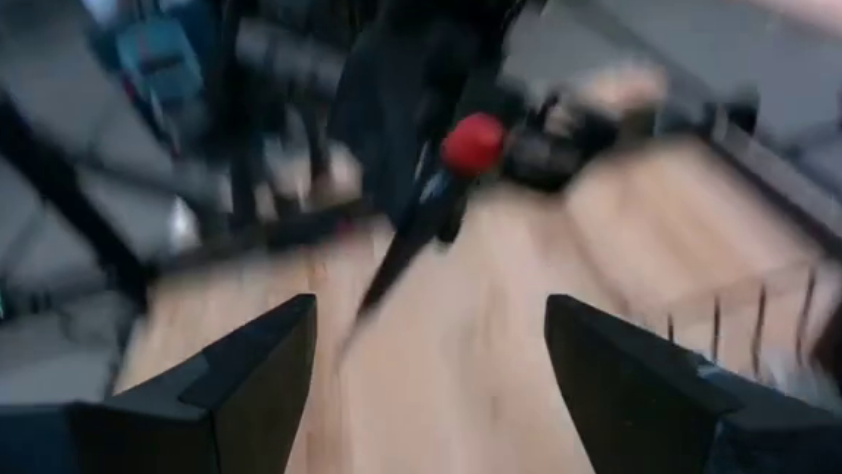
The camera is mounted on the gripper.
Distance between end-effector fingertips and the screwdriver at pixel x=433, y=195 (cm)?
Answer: 6.1 cm
